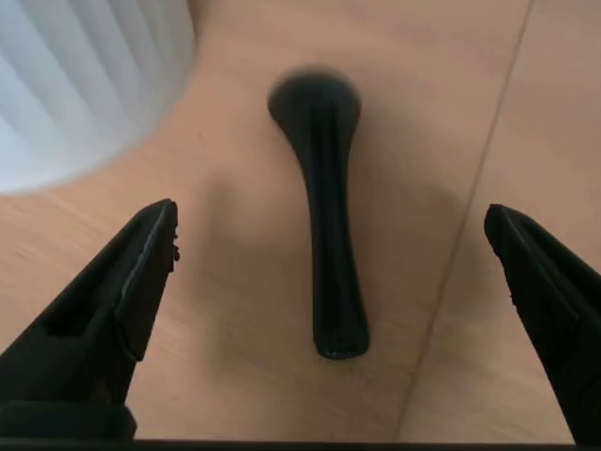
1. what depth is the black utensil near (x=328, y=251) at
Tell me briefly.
Somewhere near 17.6 centimeters.
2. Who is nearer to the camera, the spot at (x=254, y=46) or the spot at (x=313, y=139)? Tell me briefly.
That's the spot at (x=313, y=139).
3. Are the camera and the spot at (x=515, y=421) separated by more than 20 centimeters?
No.
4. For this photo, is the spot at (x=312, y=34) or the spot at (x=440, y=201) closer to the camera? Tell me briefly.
The spot at (x=440, y=201) is closer.
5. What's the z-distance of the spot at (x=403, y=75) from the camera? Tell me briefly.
Around 24.8 centimeters.
